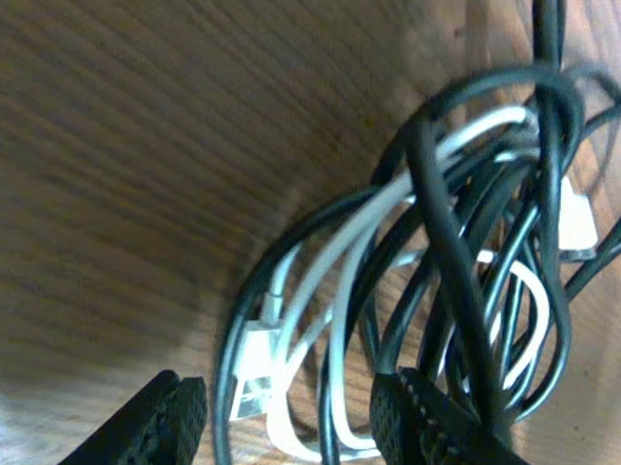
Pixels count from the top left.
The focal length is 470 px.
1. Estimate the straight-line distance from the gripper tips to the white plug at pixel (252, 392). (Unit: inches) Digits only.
1.1
